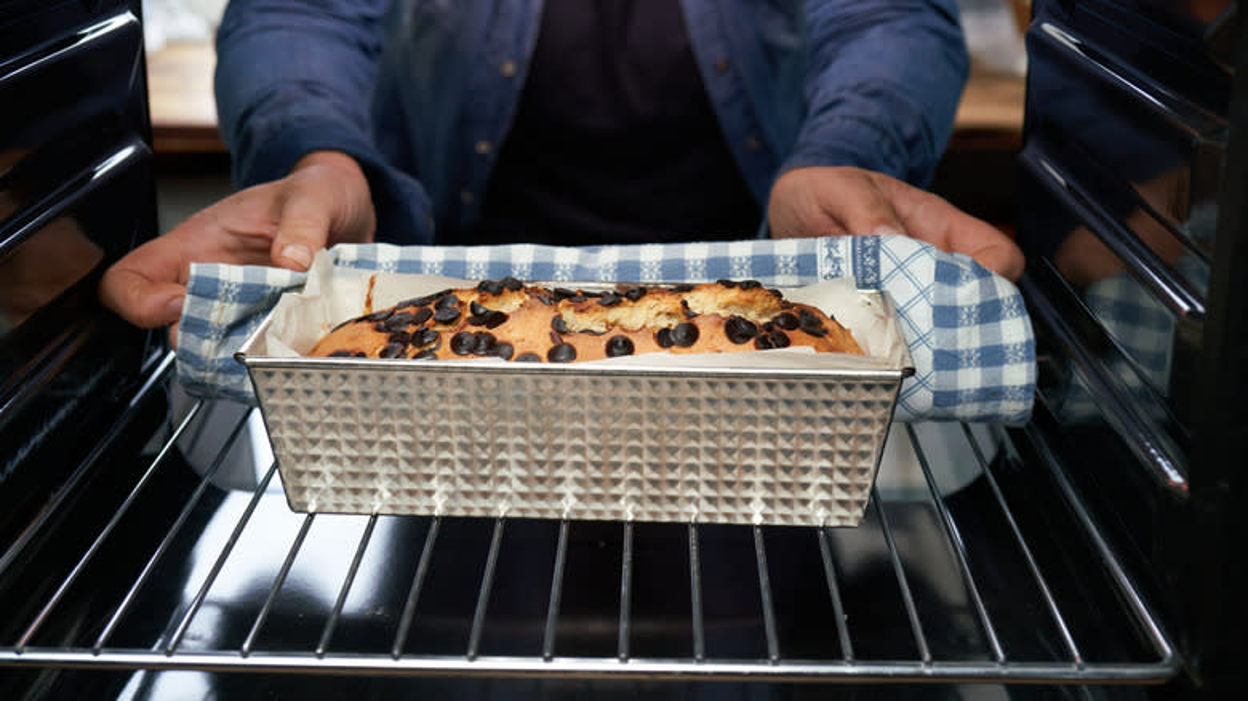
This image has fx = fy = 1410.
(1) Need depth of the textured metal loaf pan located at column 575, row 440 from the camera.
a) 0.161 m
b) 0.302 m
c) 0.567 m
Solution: c) 0.567 m
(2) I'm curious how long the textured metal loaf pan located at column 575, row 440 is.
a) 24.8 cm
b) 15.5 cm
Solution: a) 24.8 cm
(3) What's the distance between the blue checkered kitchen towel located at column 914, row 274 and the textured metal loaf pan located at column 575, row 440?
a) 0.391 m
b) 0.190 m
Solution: b) 0.190 m
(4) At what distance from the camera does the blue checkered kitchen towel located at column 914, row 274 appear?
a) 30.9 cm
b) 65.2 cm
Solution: b) 65.2 cm
